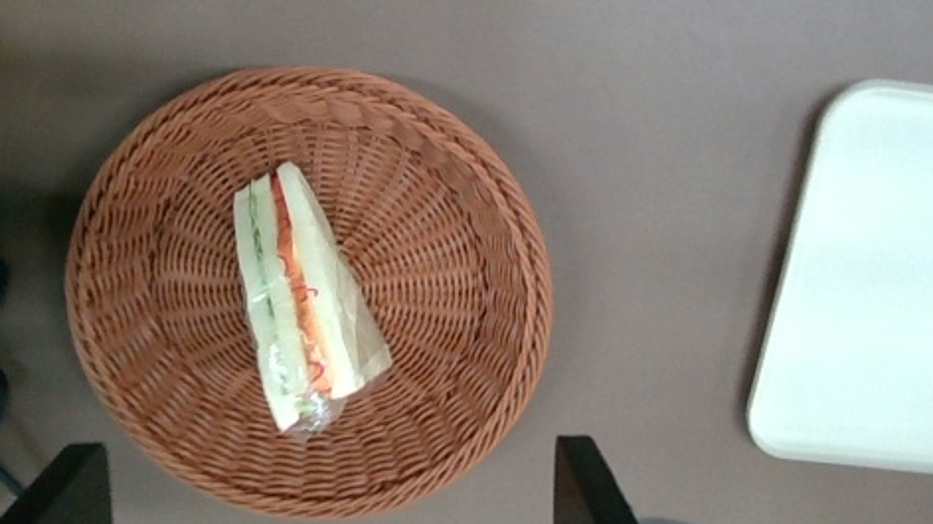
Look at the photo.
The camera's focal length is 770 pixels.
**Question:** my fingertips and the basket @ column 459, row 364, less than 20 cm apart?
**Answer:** No

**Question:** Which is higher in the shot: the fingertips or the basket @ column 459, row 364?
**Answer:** The basket @ column 459, row 364 is higher in the shot.

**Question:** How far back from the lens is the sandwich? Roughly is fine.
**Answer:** Looks like 42 cm.

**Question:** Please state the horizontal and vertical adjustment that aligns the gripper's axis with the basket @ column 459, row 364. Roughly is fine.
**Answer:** It's 3 cm right and 12 cm down in the gripper's frame.

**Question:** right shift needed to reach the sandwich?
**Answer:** No

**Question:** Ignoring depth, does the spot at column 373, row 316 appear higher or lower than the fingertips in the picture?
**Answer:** The spot at column 373, row 316 is higher in the picture.

